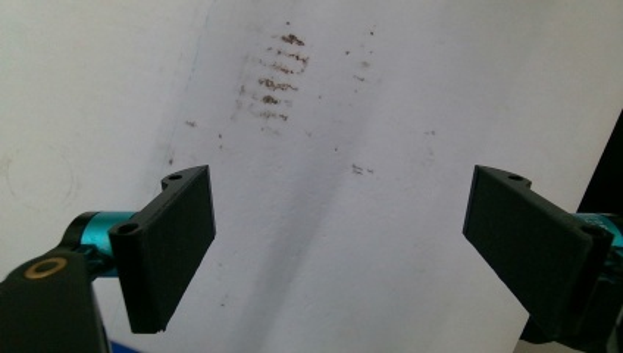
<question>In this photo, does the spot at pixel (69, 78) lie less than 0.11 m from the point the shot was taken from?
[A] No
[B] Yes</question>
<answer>[A] No</answer>
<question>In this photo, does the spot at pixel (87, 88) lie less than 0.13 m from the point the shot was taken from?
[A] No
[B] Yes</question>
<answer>[A] No</answer>
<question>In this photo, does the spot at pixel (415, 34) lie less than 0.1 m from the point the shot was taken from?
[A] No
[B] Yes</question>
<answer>[A] No</answer>
